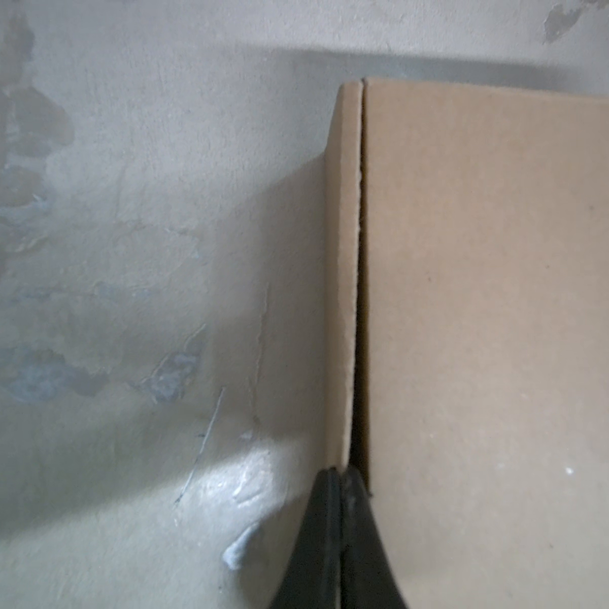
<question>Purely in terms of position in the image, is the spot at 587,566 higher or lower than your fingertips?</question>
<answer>lower</answer>
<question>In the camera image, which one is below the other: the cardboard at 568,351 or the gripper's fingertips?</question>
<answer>the gripper's fingertips</answer>
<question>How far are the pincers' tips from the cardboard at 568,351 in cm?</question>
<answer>7.9</answer>
